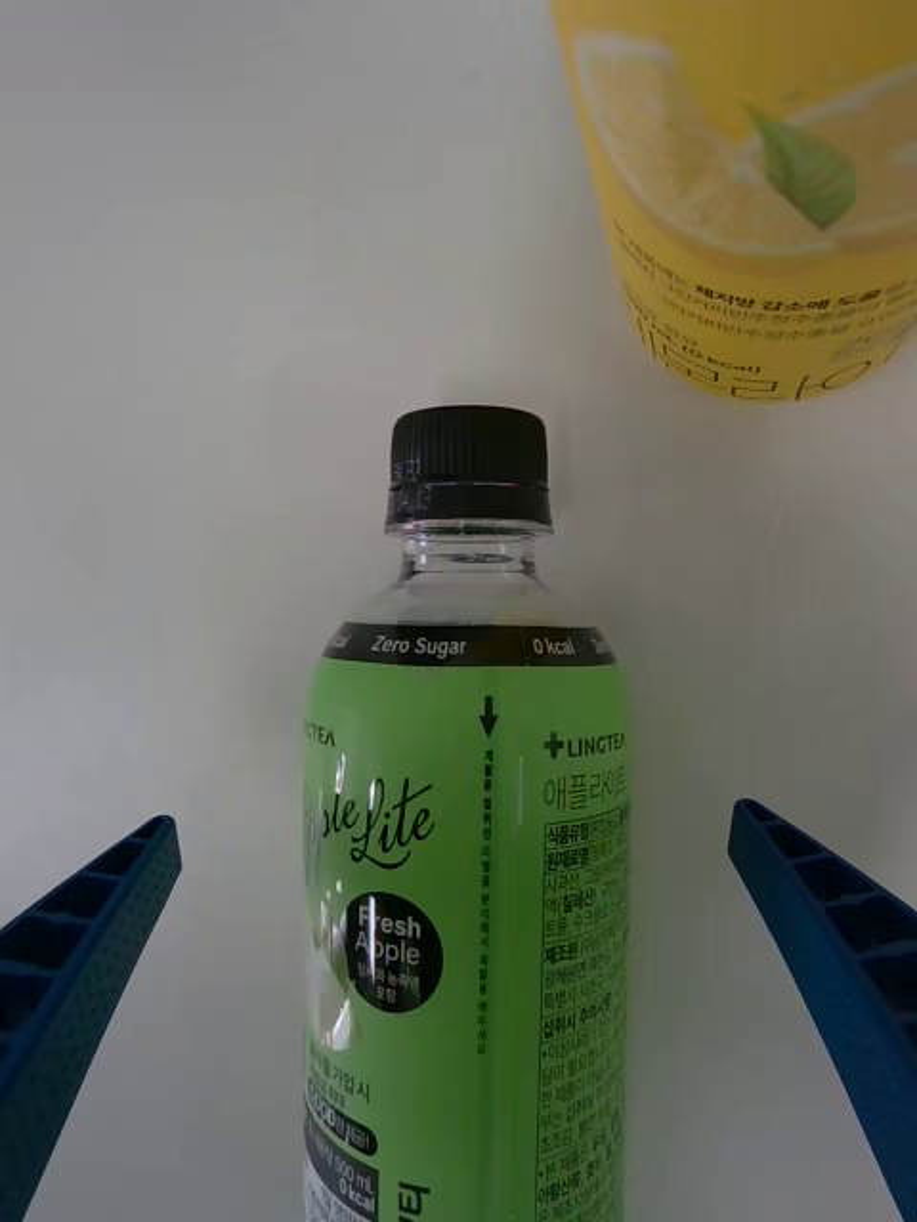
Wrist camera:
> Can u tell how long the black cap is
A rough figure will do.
29 mm.
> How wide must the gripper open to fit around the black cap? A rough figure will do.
21 mm.
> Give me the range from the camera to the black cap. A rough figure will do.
134 mm.
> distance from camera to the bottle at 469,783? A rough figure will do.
117 mm.
